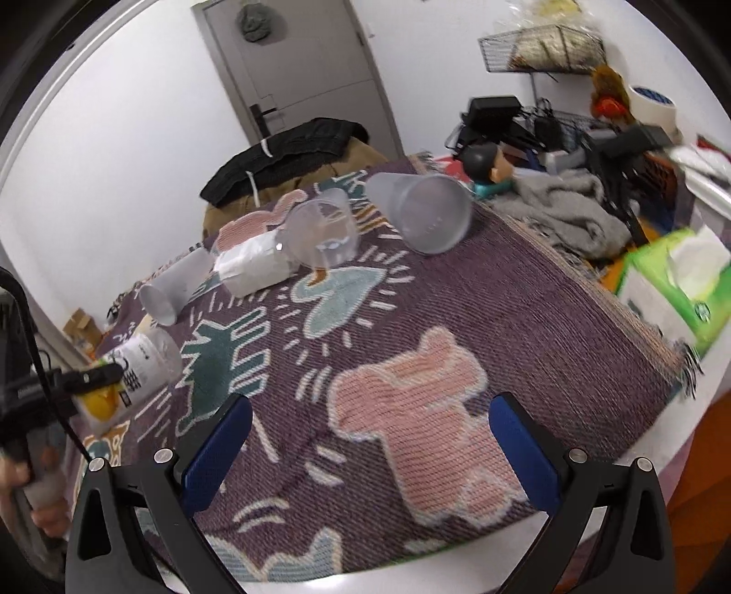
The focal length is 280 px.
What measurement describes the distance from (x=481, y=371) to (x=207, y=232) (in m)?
0.79

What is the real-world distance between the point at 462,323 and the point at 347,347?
98 mm

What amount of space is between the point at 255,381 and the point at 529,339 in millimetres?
237

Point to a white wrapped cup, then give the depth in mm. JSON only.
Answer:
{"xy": [256, 265], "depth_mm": 317}

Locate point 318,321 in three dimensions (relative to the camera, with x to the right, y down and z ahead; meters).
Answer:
(-0.051, 0.007, 0.276)

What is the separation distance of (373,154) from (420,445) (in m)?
0.67

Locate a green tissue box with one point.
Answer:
[676, 283]

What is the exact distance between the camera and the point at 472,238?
29.2 cm

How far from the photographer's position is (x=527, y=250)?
0.24 metres

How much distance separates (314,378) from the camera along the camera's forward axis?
0.22 meters

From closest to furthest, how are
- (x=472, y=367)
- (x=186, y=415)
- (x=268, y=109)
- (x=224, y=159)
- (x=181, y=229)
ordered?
(x=472, y=367)
(x=186, y=415)
(x=268, y=109)
(x=224, y=159)
(x=181, y=229)

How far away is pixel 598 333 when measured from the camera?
0.519 feet

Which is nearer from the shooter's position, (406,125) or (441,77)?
(441,77)

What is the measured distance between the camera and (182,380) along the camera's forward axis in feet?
0.92

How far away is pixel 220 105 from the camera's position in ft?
3.76

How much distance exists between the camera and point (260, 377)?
0.805 ft

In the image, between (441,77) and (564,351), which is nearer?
(564,351)

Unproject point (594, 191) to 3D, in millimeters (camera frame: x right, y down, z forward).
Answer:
(249, -136, 215)

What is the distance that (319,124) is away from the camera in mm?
615
